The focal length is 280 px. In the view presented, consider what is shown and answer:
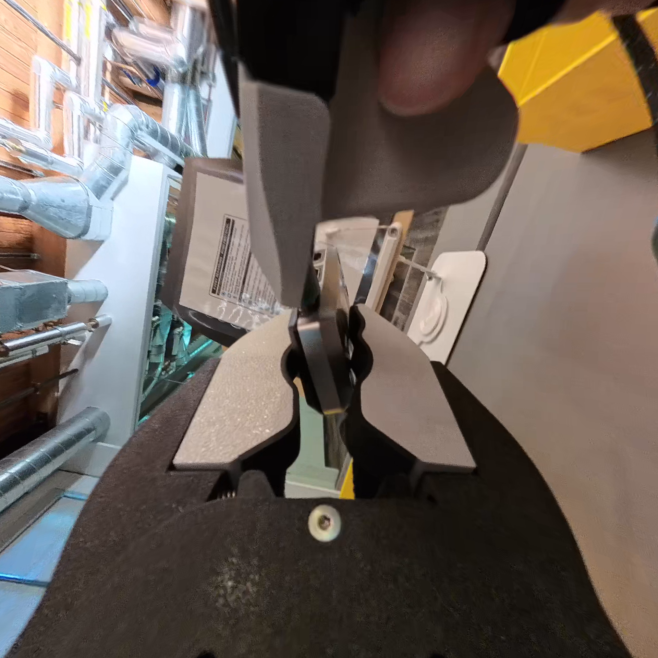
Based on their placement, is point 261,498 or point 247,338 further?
point 247,338

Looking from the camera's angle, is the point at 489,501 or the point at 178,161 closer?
the point at 489,501

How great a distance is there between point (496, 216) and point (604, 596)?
1.268ft

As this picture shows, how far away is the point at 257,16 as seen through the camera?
40 mm

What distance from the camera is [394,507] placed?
52mm

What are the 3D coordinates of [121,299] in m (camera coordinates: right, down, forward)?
(-1.994, -0.288, 2.649)

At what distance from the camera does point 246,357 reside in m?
0.094

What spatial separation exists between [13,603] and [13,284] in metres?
2.294

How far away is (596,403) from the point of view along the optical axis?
0.659ft

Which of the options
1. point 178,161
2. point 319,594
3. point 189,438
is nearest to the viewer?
point 319,594

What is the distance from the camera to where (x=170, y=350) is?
4.179 metres

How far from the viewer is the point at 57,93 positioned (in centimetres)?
220.9

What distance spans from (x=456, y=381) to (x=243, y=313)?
394 mm

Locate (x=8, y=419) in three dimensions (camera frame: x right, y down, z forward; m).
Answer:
(-3.117, 0.877, 2.681)

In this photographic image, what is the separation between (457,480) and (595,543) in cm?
21.6

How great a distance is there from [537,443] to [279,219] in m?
0.285

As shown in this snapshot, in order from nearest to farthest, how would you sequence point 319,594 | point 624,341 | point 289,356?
point 319,594 → point 289,356 → point 624,341

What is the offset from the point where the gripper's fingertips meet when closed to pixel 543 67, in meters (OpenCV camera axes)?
(0.200, -0.234, 0.112)

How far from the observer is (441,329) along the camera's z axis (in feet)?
1.429

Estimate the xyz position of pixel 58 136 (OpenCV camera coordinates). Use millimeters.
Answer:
(-2271, -1617, 2320)

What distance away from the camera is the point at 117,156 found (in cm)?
218.8

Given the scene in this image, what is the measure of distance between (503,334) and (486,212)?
0.205 metres

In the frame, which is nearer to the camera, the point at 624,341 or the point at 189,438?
the point at 189,438

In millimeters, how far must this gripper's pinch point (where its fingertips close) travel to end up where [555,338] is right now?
228

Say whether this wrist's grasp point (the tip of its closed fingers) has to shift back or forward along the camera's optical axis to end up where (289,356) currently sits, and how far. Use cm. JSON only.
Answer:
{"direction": "back", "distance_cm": 4.6}

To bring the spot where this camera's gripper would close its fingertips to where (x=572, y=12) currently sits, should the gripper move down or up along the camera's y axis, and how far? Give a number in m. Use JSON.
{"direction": "up", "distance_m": 0.059}

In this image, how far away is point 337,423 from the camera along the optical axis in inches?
170.00
